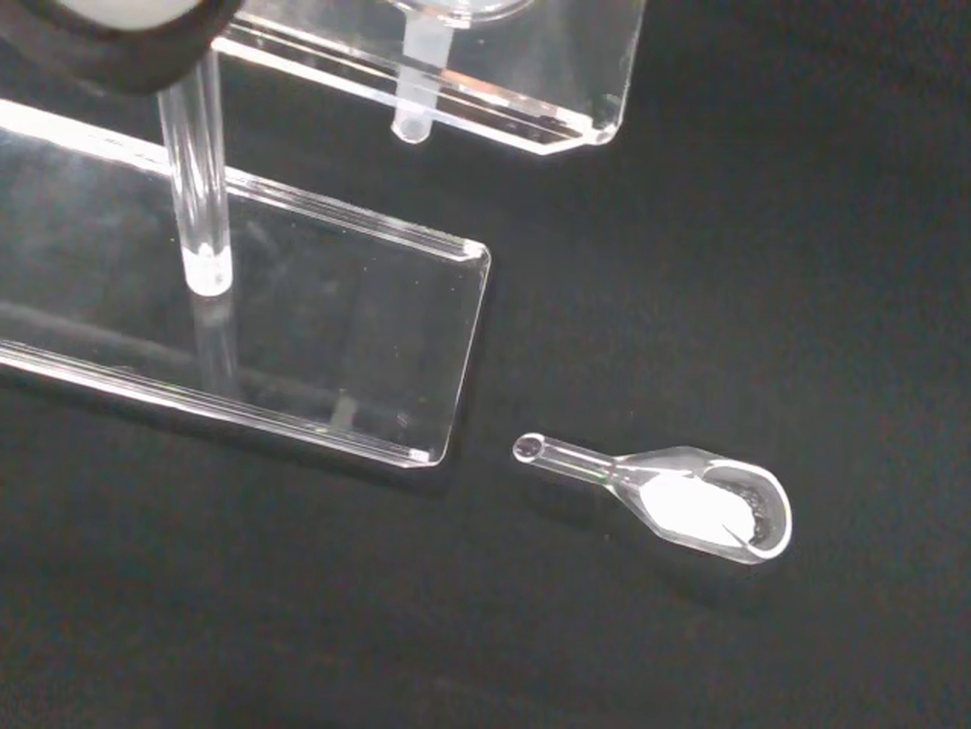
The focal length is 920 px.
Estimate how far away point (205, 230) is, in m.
0.302
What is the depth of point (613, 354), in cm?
37.2
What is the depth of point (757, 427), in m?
0.374
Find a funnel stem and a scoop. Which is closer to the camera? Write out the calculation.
Funnel stem: at (413, 94), depth: about 17.7 cm
Scoop: at (674, 497), depth: about 34.5 cm
Comparison: 17.7 < 34.5
Closer: funnel stem
